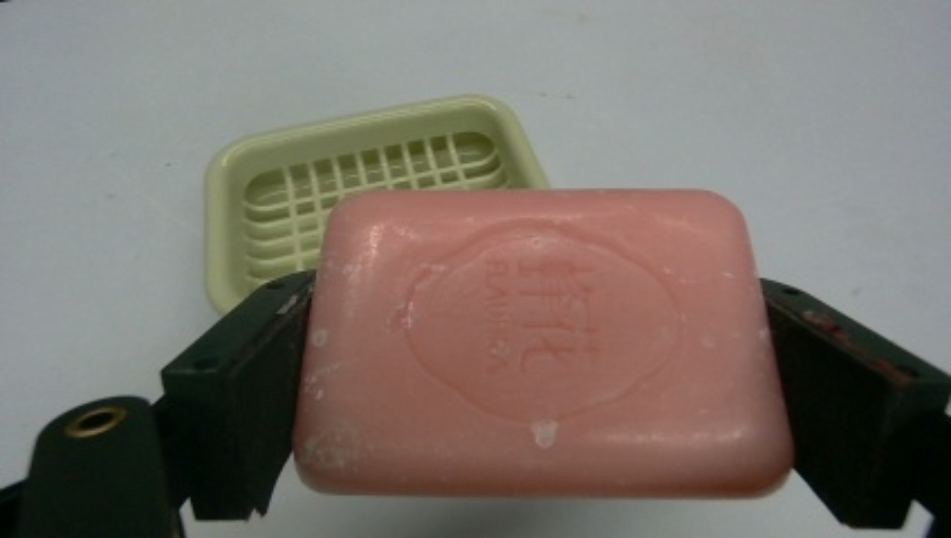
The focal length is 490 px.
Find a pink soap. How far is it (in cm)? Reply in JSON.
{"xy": [539, 355], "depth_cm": 7.5}
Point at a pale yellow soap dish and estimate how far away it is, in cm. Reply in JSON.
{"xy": [447, 142], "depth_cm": 20.7}
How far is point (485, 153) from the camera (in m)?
0.21
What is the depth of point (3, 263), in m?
0.20
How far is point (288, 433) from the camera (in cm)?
7.6
